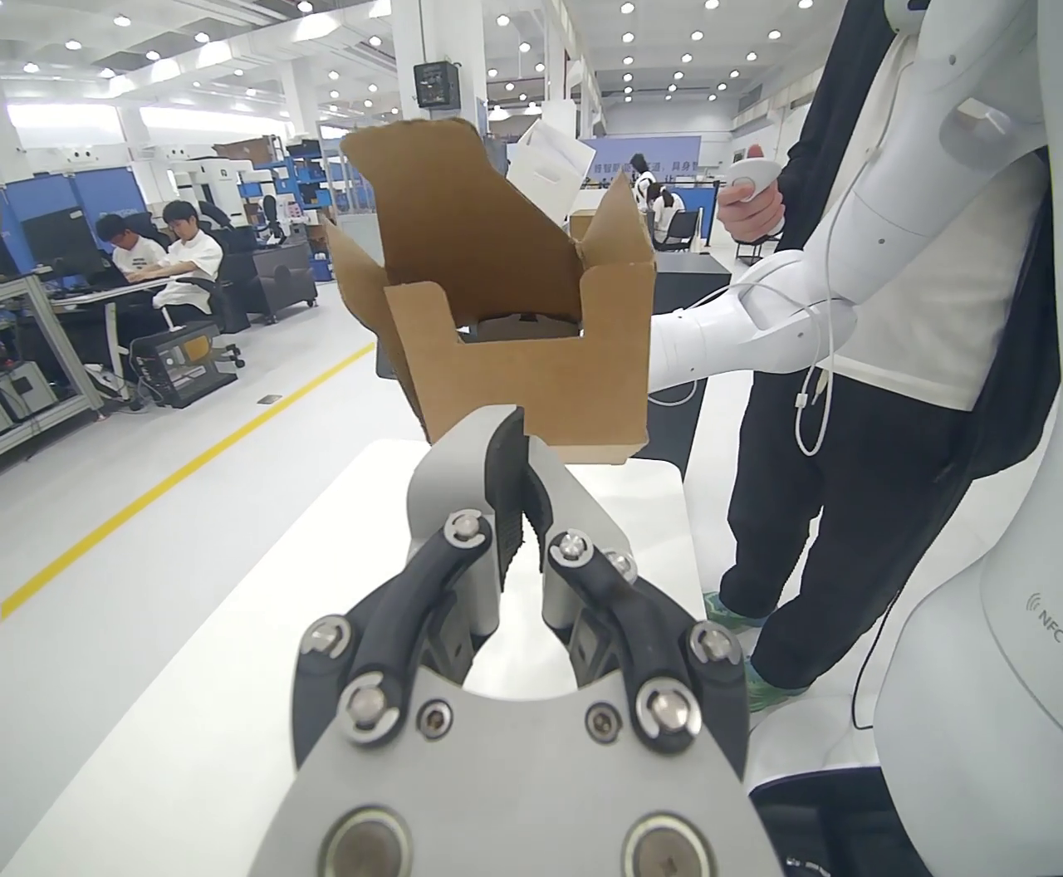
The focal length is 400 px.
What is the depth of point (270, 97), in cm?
554.3
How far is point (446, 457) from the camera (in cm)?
10.5
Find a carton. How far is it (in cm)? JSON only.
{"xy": [521, 296], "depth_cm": 17.0}
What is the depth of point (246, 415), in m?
2.303
